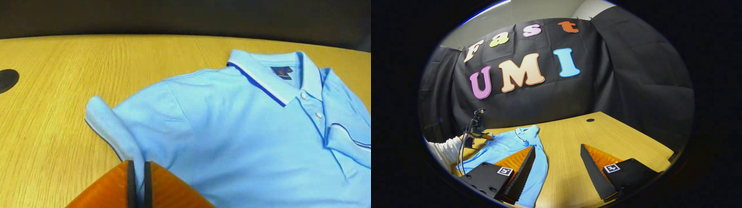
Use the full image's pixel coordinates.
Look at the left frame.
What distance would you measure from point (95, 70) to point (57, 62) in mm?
61

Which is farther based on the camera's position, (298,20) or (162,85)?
(298,20)

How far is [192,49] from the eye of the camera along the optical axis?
309 millimetres

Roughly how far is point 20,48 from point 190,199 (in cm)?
34.0

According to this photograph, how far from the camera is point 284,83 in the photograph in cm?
26.8

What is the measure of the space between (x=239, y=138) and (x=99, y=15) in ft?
0.907

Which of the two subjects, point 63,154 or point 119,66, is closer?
point 63,154

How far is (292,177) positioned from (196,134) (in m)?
0.112

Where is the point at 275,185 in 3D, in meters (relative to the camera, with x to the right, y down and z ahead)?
(0.086, 0.086, 0.169)

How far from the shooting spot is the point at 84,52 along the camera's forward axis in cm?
26.5

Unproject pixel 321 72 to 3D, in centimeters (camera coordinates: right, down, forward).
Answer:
(23.7, -4.9, 30.2)

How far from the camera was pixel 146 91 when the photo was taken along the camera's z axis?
22.3 centimetres

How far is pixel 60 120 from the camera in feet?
0.587

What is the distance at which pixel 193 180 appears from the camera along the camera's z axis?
0.556 feet

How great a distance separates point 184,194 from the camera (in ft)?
0.351

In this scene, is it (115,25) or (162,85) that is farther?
(115,25)

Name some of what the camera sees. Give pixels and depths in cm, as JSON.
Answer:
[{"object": "wooden desk", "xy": [17, 147], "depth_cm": 14.5}]

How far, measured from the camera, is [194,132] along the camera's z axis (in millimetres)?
203
